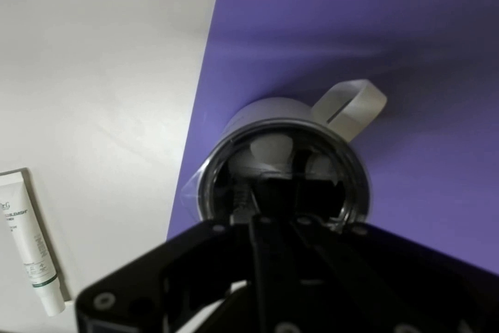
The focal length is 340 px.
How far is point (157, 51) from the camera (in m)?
0.25
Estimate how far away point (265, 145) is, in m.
0.17
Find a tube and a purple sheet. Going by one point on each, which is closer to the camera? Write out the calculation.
Tube: pixel (9, 188), depth ~ 30.2 cm
Purple sheet: pixel (290, 46), depth ~ 23.7 cm
Comparison: 23.7 < 30.2
Answer: purple sheet
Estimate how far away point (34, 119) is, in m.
0.29
